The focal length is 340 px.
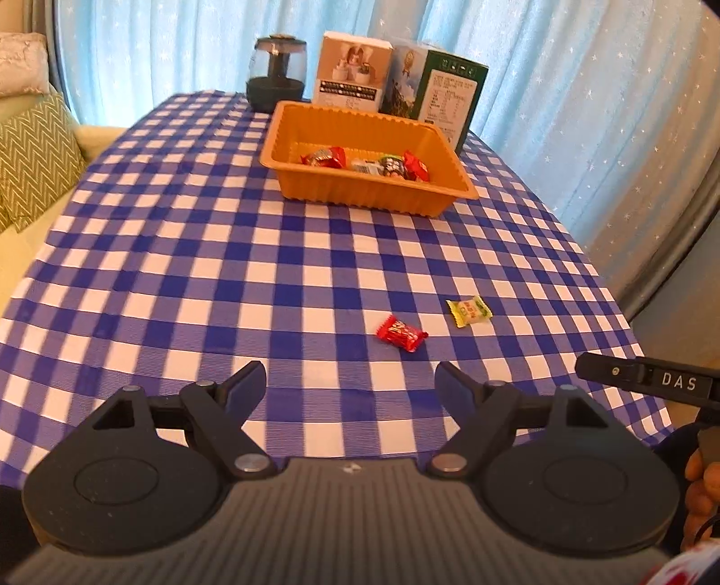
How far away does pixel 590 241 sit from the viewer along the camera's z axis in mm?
1073

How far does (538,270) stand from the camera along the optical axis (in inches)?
16.70

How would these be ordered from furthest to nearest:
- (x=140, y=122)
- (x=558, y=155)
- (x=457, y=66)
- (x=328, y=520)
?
(x=558, y=155), (x=140, y=122), (x=457, y=66), (x=328, y=520)

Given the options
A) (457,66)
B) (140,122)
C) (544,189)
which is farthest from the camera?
(544,189)

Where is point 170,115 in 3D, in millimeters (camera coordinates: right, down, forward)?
(-372, -350, 557)

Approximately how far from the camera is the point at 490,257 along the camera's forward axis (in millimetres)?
419

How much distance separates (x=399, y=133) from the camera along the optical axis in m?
0.52

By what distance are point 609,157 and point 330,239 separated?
1.03 metres

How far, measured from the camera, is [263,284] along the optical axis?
12.45 inches

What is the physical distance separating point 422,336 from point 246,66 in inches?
37.36

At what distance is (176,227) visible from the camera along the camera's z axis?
0.34 m

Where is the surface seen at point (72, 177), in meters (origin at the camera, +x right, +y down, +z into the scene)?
(-0.977, -0.379, 0.828)

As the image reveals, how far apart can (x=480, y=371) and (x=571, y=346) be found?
0.15 metres

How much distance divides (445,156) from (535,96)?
0.58 m

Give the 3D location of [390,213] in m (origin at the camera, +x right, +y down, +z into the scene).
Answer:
(0.053, -0.094, 0.437)

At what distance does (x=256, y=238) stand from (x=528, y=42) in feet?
3.01

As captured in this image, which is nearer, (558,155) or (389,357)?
(389,357)

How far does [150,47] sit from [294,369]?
3.764ft

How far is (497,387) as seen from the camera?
9.3 centimetres

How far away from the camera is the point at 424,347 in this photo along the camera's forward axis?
0.991 ft

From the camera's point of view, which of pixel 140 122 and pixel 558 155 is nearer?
pixel 140 122

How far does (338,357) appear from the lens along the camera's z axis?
0.28 meters

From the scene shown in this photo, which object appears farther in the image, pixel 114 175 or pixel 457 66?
pixel 457 66
